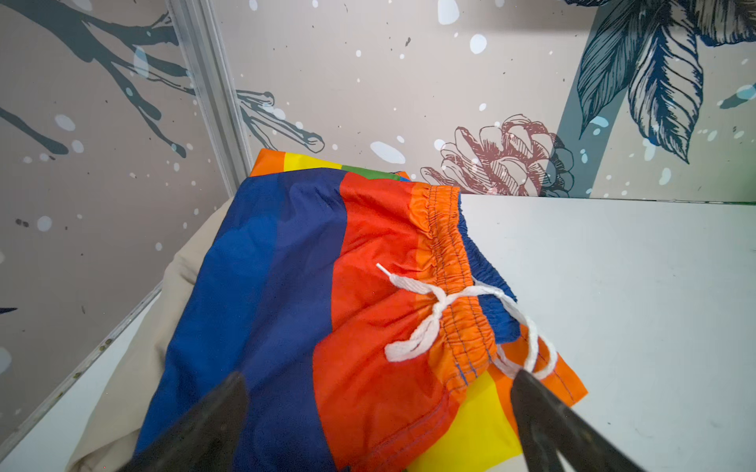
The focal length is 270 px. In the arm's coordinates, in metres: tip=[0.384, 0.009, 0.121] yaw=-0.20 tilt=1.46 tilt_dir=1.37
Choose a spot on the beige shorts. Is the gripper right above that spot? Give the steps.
Beige shorts: pixel (163, 327)
Spot straight below the gripper: (374, 468)
Gap right in the image ≈ -0.155 m
Gap up in the image ≈ 0.079 m
Image right, in the arm's axes = (cos(yaw), sin(yaw)) = (cos(-0.20), sin(-0.20)) = (0.980, -0.199)
Image up, in the arm's axes = (-sin(yaw), cos(yaw)) = (0.199, 0.980)
Move = gap right × image right + gap up × image up = -0.155 × (0.980, -0.199) + 0.079 × (0.199, 0.980) = (-0.136, 0.108) m
Target = tip + move = (0.384, 0.009) + (-0.136, 0.108) = (0.248, 0.117) m
Length of the move = √((-0.136)² + 0.108²) = 0.174 m
Lined up (within 0.02 m)? 0.174 ≥ 0.02, so no
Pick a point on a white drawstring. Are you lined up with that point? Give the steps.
White drawstring: pixel (426, 334)
Spot straight below the gripper: (374, 468)
Gap right in the image ≈ 0.031 m
Gap up in the image ≈ 0.050 m
Image right, in the arm's axes = (cos(yaw), sin(yaw)) = (cos(-0.20), sin(-0.20)) = (0.980, -0.199)
Image up, in the arm's axes = (-sin(yaw), cos(yaw)) = (0.199, 0.980)
Move = gap right × image right + gap up × image up = 0.031 × (0.980, -0.199) + 0.050 × (0.199, 0.980) = (0.040, 0.043) m
Target = tip + move = (0.384, 0.009) + (0.040, 0.043) = (0.424, 0.052) m
Length of the move = √(0.040² + 0.043²) = 0.059 m
Lined up (within 0.02 m)? 0.059 ≥ 0.02, so no
